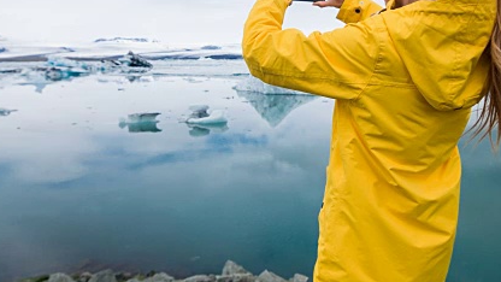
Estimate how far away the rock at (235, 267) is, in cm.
312.3
